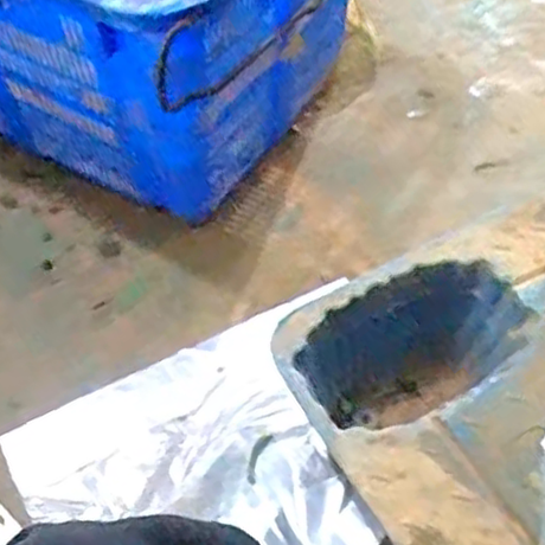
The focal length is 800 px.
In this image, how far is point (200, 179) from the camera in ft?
3.462

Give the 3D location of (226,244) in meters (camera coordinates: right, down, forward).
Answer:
(-0.060, -0.035, 1.054)

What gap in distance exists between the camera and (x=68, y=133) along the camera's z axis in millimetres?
1024

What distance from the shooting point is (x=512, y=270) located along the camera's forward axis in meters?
0.854

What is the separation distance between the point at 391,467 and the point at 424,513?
50 millimetres

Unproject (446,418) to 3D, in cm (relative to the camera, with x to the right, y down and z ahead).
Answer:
(16.0, 13.5, 74.2)

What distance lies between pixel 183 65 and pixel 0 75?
32.2 centimetres

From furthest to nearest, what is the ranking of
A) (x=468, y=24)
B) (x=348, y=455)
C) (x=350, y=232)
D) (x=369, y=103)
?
(x=468, y=24) → (x=369, y=103) → (x=350, y=232) → (x=348, y=455)

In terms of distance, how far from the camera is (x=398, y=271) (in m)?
0.838

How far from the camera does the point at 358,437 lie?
726 mm

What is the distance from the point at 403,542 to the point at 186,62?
49.3 cm

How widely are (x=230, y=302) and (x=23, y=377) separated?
10.95 inches

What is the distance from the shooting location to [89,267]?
1.037m

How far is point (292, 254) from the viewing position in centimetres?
104.0

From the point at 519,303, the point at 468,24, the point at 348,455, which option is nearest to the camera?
the point at 348,455

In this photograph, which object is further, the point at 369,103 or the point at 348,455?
the point at 369,103

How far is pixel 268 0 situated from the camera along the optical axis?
0.888m

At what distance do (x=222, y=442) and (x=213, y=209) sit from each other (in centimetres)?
34.4

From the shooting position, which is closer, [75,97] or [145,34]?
[145,34]

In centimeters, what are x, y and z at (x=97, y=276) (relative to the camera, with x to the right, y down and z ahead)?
(-22.7, 0.6, 103.6)

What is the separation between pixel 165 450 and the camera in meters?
0.871

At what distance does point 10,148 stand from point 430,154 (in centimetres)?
58.8

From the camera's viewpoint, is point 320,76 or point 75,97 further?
point 320,76
